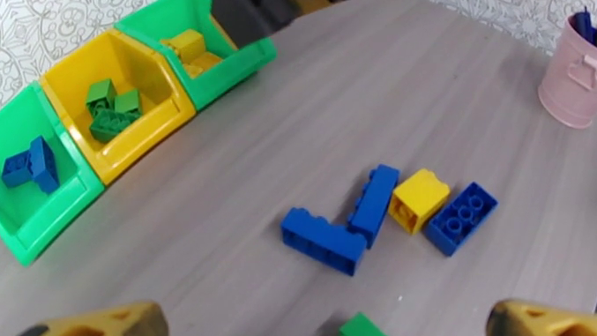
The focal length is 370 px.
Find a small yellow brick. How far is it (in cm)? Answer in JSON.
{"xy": [421, 194], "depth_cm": 28.8}
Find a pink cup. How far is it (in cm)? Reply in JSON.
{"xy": [580, 75], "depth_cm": 33.3}
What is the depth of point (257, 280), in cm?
27.3
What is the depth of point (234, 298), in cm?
26.2
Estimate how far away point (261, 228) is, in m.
0.30
